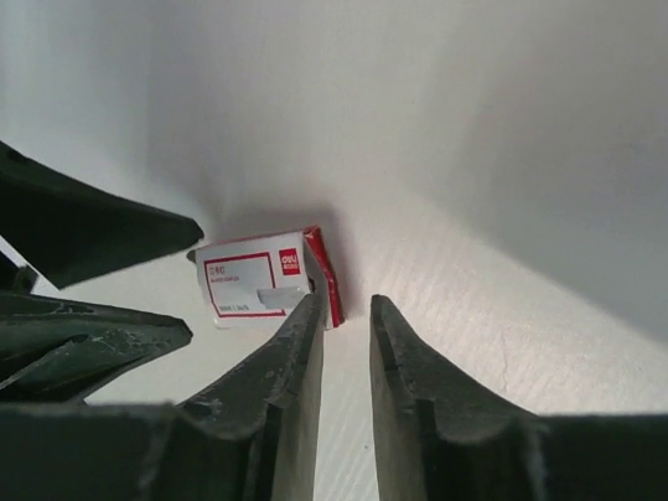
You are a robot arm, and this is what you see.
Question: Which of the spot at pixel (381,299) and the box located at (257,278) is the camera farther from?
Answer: box located at (257,278)

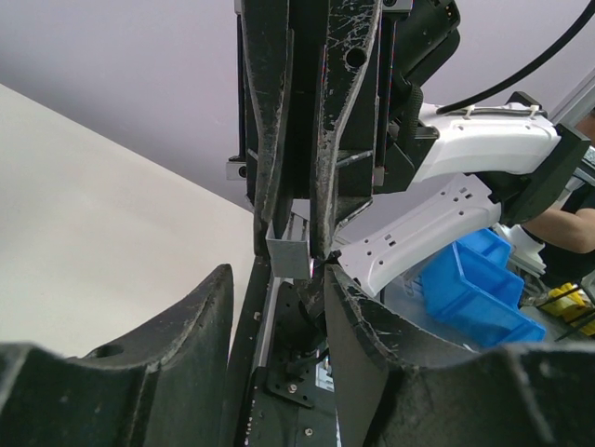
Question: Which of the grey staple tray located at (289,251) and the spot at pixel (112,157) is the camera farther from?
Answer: spot at pixel (112,157)

